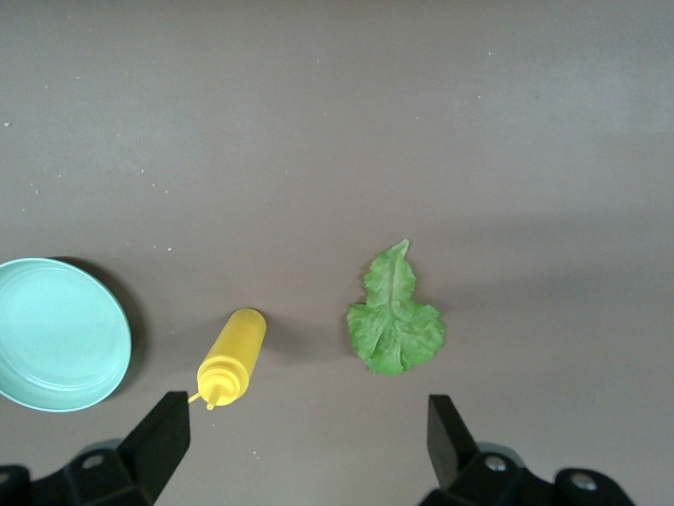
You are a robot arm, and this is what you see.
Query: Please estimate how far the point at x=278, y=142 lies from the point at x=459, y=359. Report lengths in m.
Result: 0.348 meters.
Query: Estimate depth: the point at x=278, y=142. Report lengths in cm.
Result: 46.1 centimeters.
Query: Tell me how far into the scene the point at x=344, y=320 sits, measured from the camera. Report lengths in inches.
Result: 20.0 inches.
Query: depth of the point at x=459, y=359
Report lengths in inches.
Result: 20.4 inches.
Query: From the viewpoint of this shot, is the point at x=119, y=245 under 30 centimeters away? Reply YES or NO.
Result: NO.
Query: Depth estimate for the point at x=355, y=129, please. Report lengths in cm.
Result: 45.8 centimeters.
